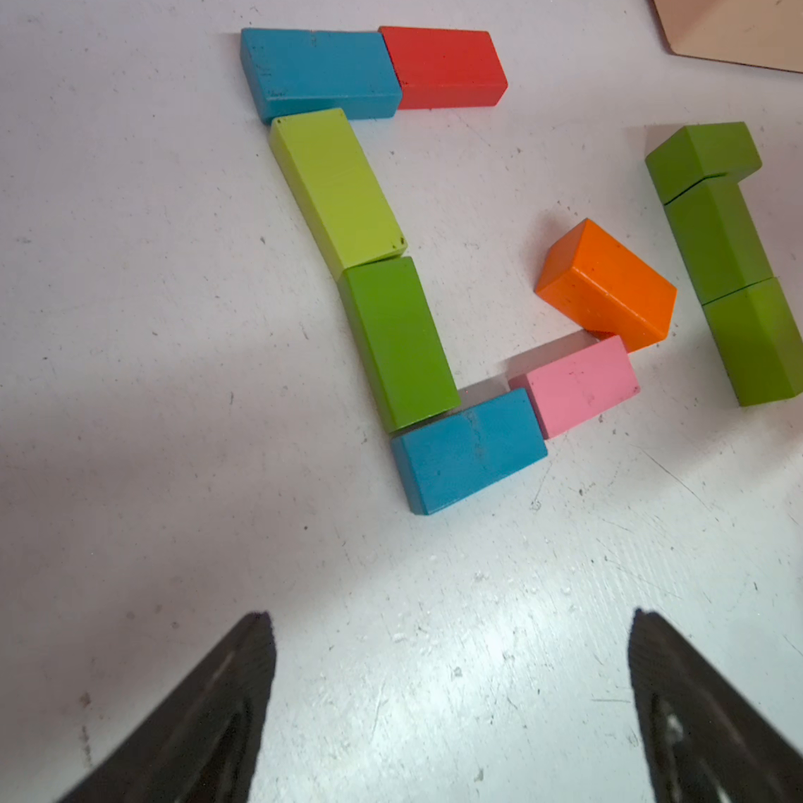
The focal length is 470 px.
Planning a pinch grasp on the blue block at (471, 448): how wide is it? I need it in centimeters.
About 2.9 centimeters across.
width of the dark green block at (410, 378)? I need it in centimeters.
My estimate is 3.1 centimeters.
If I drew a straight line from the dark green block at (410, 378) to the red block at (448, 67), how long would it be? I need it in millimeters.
Close to 142 millimeters.
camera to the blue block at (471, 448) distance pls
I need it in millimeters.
About 183 millimeters.
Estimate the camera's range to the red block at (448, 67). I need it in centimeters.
Around 22.1 centimeters.
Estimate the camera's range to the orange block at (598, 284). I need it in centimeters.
Close to 21.2 centimeters.
